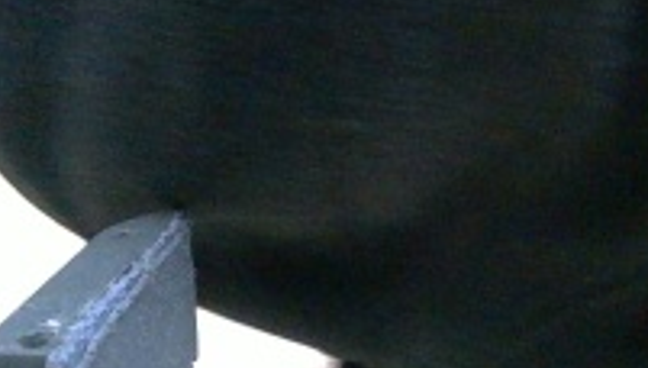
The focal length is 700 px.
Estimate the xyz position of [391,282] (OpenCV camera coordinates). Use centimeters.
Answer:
(1.2, 1.8, 12.5)

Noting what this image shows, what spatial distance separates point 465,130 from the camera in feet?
0.339

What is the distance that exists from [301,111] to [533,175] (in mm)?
37

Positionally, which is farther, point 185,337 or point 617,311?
point 617,311

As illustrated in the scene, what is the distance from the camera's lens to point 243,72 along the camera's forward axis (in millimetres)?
108

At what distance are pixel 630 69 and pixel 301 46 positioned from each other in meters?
0.047

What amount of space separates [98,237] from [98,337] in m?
0.022

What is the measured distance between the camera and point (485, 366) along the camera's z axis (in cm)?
13.0

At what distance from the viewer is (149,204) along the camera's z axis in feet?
0.416

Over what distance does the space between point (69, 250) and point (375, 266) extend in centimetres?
26.9

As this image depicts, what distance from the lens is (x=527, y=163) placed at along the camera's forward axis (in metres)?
0.104

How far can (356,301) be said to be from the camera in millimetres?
131

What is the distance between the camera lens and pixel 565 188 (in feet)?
0.349

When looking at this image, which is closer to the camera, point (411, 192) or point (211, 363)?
point (411, 192)

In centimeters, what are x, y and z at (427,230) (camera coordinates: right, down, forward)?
(1.7, 0.8, 11.6)

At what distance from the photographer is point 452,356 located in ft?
0.429

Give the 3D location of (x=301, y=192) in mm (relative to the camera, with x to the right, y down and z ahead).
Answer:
(-3, 1, 116)

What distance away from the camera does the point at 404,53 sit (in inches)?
3.92

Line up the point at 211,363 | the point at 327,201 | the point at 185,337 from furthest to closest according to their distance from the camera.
the point at 211,363 > the point at 327,201 > the point at 185,337

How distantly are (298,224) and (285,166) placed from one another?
0.012 meters

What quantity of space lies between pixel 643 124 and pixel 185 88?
0.228ft

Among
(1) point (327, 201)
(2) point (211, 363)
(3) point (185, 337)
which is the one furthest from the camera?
(2) point (211, 363)
